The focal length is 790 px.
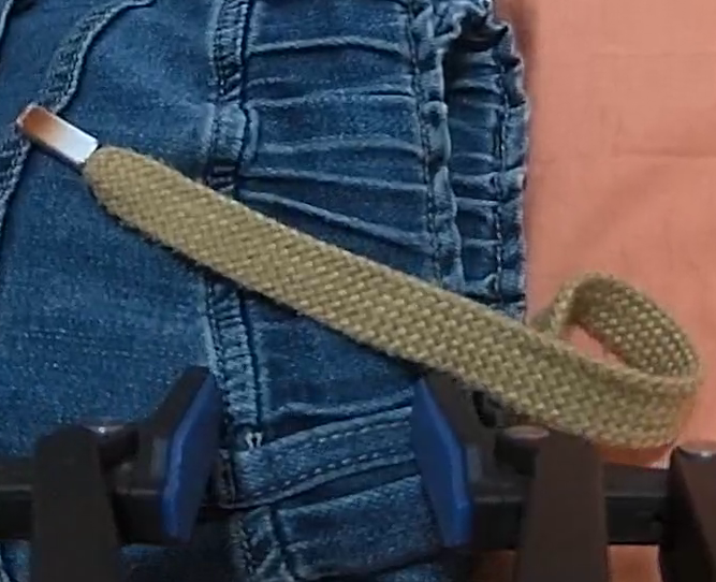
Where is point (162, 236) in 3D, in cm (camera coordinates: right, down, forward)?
(-4.1, -1.1, 16.5)

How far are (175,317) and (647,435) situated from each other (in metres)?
0.090

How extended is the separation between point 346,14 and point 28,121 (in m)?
0.087

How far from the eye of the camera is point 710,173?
0.600 feet

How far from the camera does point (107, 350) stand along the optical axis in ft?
0.505

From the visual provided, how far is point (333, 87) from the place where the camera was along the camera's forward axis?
0.604ft

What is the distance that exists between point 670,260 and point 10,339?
0.147 meters

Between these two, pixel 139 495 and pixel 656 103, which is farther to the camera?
pixel 656 103

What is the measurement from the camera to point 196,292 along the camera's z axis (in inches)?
6.26

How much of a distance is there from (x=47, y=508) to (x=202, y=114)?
12.5 cm

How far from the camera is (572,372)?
0.124 m

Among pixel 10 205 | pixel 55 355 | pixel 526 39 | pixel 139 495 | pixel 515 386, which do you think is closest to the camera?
pixel 139 495

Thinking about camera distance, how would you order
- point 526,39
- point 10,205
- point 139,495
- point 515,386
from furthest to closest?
point 526,39 > point 10,205 > point 515,386 > point 139,495

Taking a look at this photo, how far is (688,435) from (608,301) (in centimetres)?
3.2

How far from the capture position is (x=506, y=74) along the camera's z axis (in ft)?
0.659

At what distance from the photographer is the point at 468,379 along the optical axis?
0.127 m

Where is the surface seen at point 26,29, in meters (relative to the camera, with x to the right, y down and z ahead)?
(-0.103, -0.080, 0.225)

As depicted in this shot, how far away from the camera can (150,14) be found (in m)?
0.211

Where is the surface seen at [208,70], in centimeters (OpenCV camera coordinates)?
(-3.8, -5.5, 19.4)

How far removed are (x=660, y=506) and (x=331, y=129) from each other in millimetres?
117

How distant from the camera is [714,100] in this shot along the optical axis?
19.5cm

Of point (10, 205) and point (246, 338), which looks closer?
point (246, 338)
